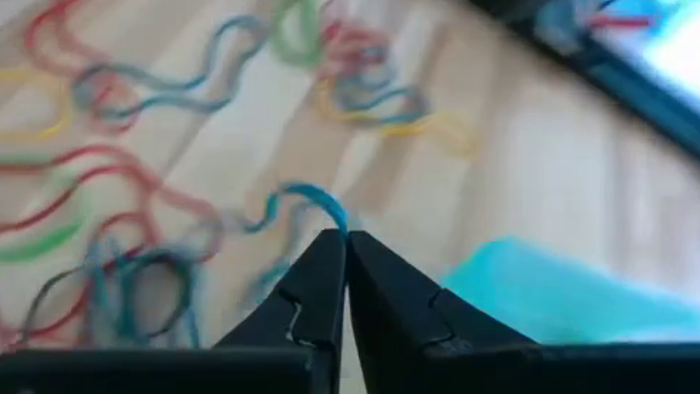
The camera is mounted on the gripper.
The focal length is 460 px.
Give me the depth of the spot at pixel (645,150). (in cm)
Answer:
~50.2cm
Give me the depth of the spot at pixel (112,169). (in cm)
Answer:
~23.9cm
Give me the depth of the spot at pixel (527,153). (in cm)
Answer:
~41.1cm
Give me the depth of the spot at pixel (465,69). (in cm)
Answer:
~42.2cm
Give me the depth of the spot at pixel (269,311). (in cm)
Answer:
~6.8cm
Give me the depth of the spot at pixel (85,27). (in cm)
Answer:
~26.5cm
